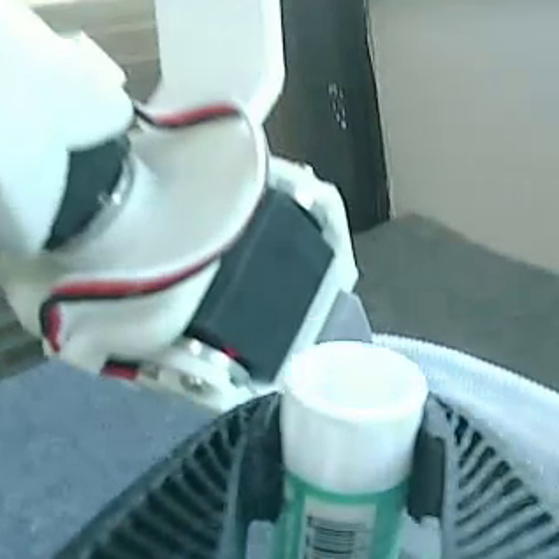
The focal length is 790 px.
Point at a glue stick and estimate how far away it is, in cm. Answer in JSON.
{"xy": [348, 473], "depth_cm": 10.7}
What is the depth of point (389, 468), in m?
0.109
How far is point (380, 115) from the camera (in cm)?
75.2
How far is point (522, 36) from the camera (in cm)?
57.7
